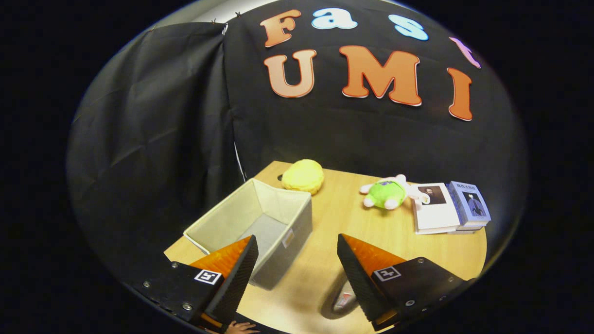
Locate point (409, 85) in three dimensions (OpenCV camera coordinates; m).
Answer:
(0.477, -0.406, 0.461)

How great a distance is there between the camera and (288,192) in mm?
377

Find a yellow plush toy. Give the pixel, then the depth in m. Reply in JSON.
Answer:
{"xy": [302, 176], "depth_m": 0.558}

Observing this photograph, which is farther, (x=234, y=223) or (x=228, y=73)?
(x=228, y=73)

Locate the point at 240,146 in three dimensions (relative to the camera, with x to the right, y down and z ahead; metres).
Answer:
(-0.377, -0.161, 1.020)

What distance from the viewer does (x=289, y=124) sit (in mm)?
852

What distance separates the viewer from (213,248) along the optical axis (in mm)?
325

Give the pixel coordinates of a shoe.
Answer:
(343,300)

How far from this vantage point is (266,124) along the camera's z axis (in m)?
0.922

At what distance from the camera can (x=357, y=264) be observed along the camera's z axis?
0.086 meters

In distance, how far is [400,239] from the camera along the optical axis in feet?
1.173

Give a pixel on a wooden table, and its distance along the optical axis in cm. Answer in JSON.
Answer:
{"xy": [331, 227], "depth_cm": 45.0}

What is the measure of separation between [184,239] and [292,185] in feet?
1.512

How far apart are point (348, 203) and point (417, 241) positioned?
0.994 feet

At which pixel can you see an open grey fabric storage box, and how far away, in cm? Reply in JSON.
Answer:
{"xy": [253, 219], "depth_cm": 46.0}

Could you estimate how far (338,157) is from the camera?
802 mm

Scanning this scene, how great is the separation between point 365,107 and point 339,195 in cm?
45.4

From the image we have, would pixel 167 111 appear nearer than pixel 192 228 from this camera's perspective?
No

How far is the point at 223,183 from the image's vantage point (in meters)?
0.960

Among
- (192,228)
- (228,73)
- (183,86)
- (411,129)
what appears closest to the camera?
(192,228)

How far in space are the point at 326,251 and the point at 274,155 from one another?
76.5 cm
